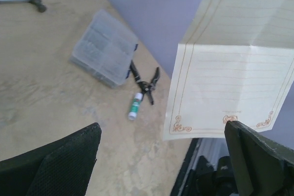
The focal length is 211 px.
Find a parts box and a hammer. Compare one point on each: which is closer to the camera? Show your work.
Parts box: pixel (105, 47), depth ≈ 53.1 cm
Hammer: pixel (4, 0), depth ≈ 41.9 cm
Comparison: 41.9 < 53.1
Answer: hammer
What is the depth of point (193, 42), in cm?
17.8
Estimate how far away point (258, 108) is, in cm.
23.2
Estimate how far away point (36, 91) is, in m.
0.393
